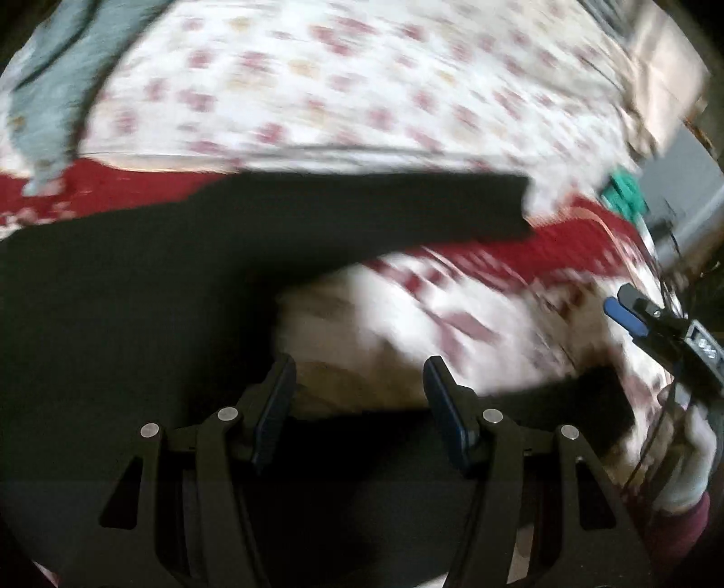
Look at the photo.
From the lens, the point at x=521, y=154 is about 31.5cm away.
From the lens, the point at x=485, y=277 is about 28.6cm away.
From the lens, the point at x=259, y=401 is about 8.5cm away.
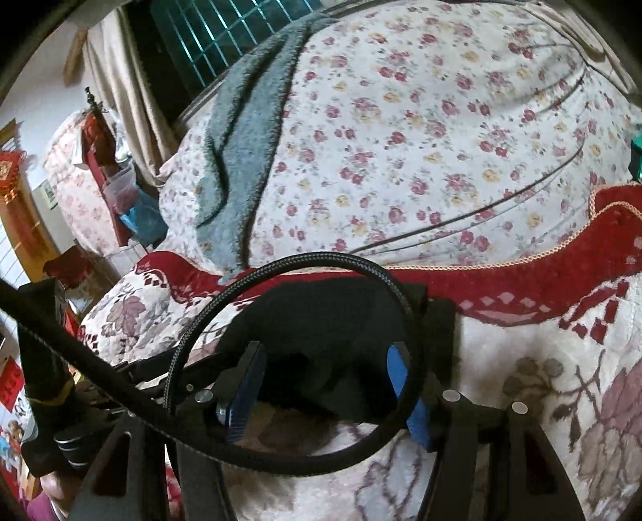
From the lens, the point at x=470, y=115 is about 29.1cm away.
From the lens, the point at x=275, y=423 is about 21.9cm away.
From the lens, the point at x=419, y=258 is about 38.5cm away.
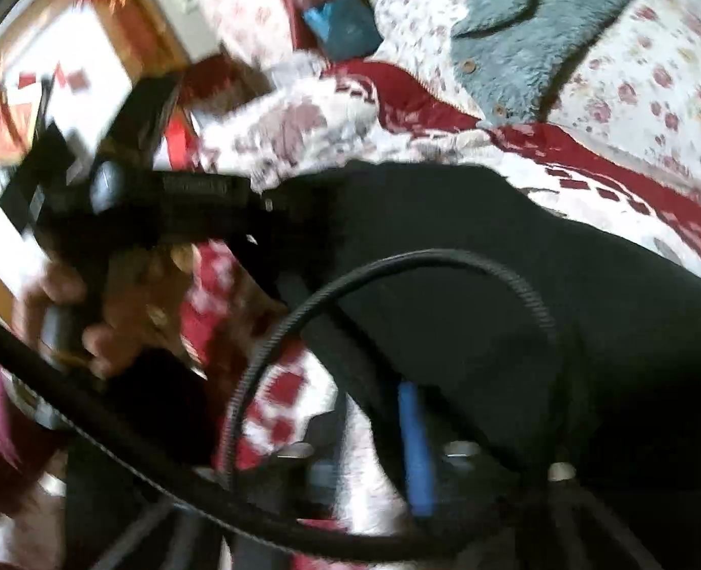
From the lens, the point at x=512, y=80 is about 33.6cm away.
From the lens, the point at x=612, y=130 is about 24.4cm away.
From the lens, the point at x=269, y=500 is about 6.0cm away.
